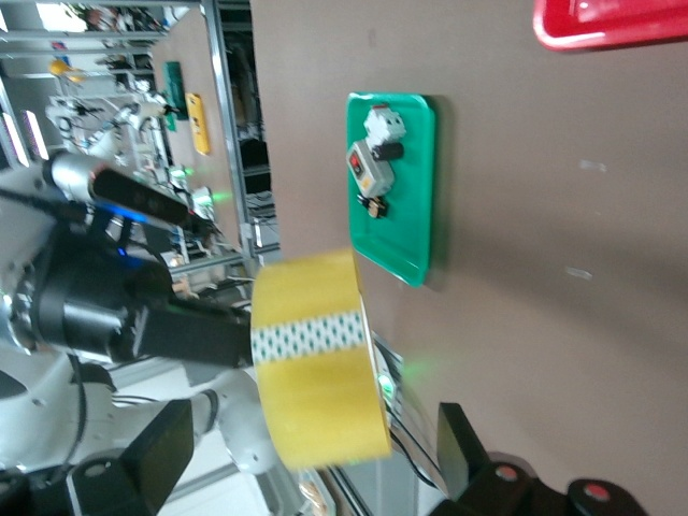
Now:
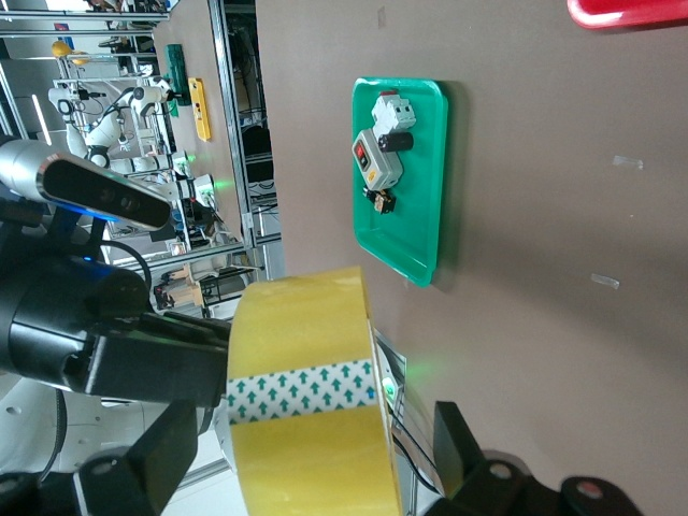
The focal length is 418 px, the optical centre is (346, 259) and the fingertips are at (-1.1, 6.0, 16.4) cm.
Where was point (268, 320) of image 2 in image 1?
[281, 288]
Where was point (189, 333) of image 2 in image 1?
[212, 311]
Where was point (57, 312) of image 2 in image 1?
[102, 294]
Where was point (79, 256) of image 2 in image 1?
[114, 250]
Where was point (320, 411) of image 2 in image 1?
[323, 352]
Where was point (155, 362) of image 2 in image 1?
[190, 329]
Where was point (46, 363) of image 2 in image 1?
[94, 337]
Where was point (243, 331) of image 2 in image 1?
[262, 296]
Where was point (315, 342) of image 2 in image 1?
[317, 300]
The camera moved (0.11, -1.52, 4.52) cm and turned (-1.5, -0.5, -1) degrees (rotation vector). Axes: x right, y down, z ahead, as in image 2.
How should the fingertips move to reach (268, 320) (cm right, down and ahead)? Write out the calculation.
In image 1: (281, 288)
Lens distortion: small
Corrected for the turn = (281, 288) rotated by (1.5, 0.5, 1) degrees = (284, 276)
Disparity in y = 276 - 320 = -44 px
Pixels from centre = 276 - 259 = 17 px
Depth = (focal length · move down - pixels from centre · move ahead) / disparity = (418 · (-1.52) - 17 · 4.52) / (-44) = (-635.36 - 76.84) / (-44) = -712.2 / (-44) = 16.2 cm
Right of the camera = (x - centre x) · depth / focal length = (268 - 346) · 16.2 / 418 = -3.0 cm
Down from the camera = (y - centre y) · depth / focal length = (320 - 259) · 16.2 / 418 = 2.4 cm
From the fingertips = (right, down, depth) - fingertips = (-3.0, 2.4, 16.2) - (-1.1, 6.0, 16.4) = (-1.9, -3.6, -0.2) cm
Between the fingers? no
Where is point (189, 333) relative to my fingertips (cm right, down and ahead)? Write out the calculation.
In image 1: (212, 311)
Lens distortion: small
Corrected for the turn = (212, 311) rotated by (1.5, 0.5, 1) degrees = (216, 297)
Disparity in y = 297 - 333 = -36 px
Pixels from centre = 297 - 259 = 38 px
Depth = (focal length · move down - pixels from centre · move ahead) / disparity = (418 · (-1.52) - 38 · 4.52) / (-36) = (-635.36 - 171.76) / (-36) = -807.12 / (-36) = 22.4 cm
Right of the camera = (x - centre x) · depth / focal length = (189 - 346) · 22.4 / 418 = -8.4 cm
Down from the camera = (y - centre y) · depth / focal length = (333 - 259) · 22.4 / 418 = 4.0 cm
From the fingertips = (right, down, depth) - fingertips = (-8.4, 4.0, 22.4) - (-1.1, 6.0, 16.4) = (-7.3, -2.0, 6.0) cm
Between the fingers? no
